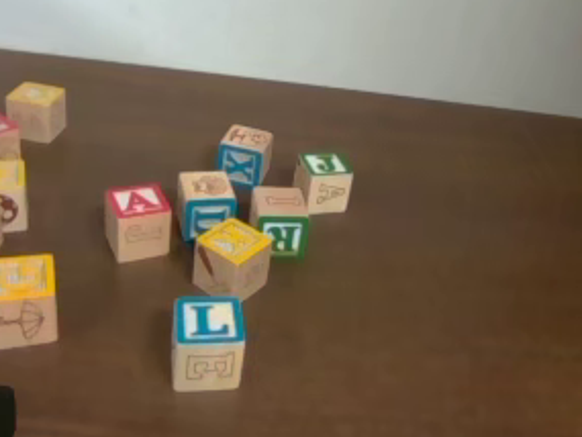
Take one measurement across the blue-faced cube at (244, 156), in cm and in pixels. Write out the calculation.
True size ≈ 3.3 cm
Edges: (220, 152), (268, 161)
Size in the image = √((268 − 220)² + (161 − 152)²) = 49 px
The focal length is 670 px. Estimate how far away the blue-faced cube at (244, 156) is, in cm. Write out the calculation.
Distance from the camera = focal length × true size ÷ size in the image = 670 × 3.3 ÷ 49 = 45.1 cm
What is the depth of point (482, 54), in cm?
64.8
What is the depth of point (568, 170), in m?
0.569
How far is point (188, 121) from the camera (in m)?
0.535
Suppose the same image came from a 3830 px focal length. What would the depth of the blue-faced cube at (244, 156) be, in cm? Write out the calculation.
Distance from the camera = focal length × true size ÷ size in the image = 3830 × 3.3 ÷ 49 = 257.9 cm
